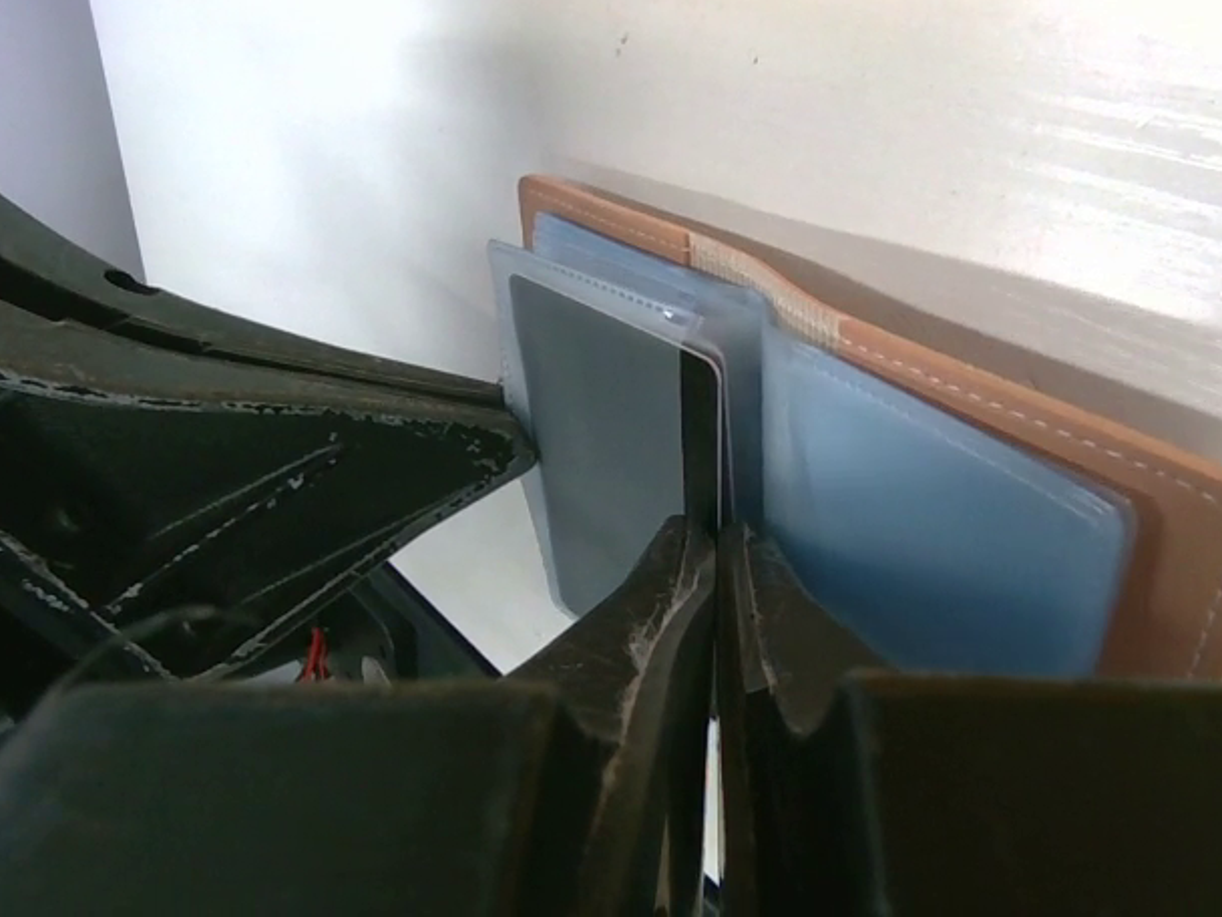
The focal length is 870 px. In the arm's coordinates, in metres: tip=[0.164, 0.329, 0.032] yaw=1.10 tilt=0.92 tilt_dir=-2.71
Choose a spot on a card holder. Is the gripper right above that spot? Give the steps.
Card holder: at (1208, 515)
Going straight down, the gripper lands at: (716, 537)
Gap right in the image ≈ 0.071 m
Gap up in the image ≈ 0.024 m
Image right, in the arm's axes = (cos(yaw), sin(yaw)) = (cos(1.10), sin(1.10)) = (0.454, 0.891)
Image up, in the arm's axes = (-sin(yaw), cos(yaw)) = (-0.891, 0.454)
Move = gap right × image right + gap up × image up = 0.071 × (0.454, 0.891) + 0.024 × (-0.891, 0.454) = (0.011, 0.074) m
Target = tip + move = (0.164, 0.329) + (0.011, 0.074) = (0.175, 0.403) m
Length of the move = √(0.011² + 0.074²) = 0.075 m
Lined up (within 0.02 m)? 0.075 ≥ 0.02, so no
